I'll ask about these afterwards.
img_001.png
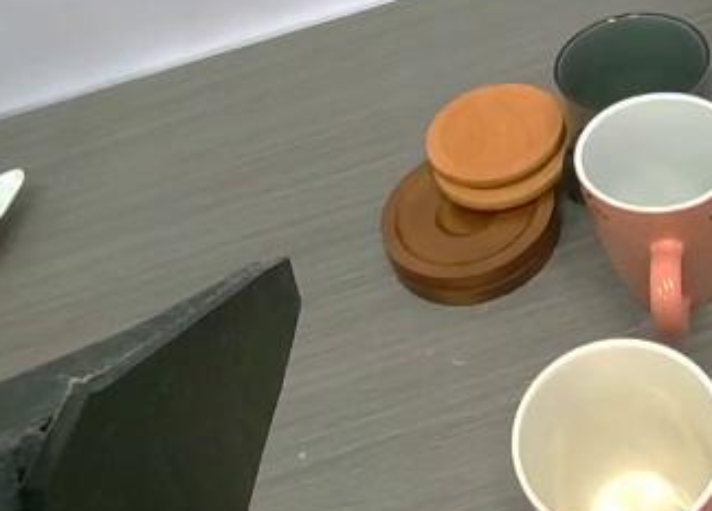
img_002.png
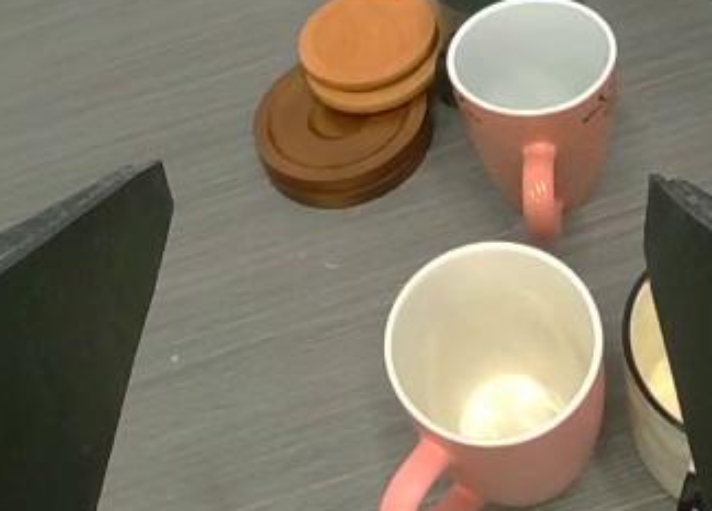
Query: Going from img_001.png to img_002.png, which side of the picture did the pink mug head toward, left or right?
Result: left
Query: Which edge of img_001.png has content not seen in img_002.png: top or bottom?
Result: top
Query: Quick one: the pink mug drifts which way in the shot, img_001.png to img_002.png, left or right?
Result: left
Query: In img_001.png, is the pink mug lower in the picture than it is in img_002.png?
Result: yes
